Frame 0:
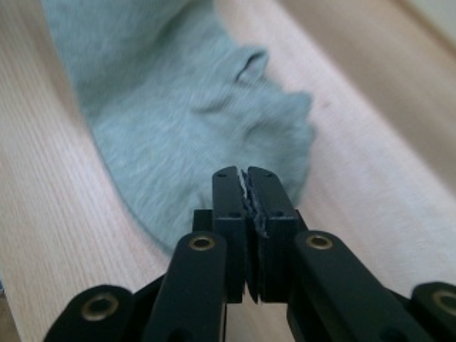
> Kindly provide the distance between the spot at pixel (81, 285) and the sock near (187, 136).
They're about 0.075 m apart.
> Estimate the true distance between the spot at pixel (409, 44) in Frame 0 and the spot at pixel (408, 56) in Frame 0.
That's roughly 0.006 m.
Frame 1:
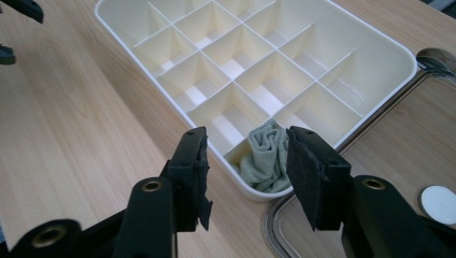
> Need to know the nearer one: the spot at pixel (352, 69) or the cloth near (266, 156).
Looks like the cloth near (266, 156).
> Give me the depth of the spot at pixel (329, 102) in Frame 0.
That's 0.138 m.
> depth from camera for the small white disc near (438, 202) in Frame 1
About 0.225 m from the camera.
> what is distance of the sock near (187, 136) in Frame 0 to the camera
It's roughly 0.125 m from the lens.
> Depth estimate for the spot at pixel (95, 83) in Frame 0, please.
0.135 m or so.
